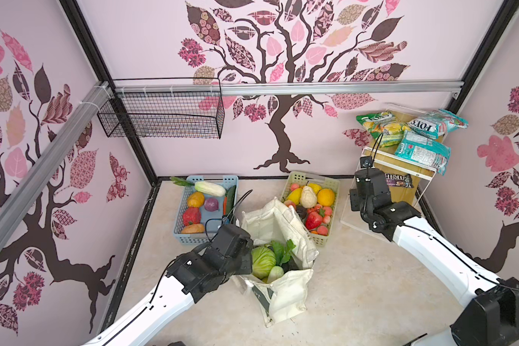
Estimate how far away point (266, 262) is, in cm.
84.5
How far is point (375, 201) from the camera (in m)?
0.619
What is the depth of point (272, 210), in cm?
85.6
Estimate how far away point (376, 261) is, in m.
0.985
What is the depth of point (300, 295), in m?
0.772
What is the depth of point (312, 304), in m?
0.883
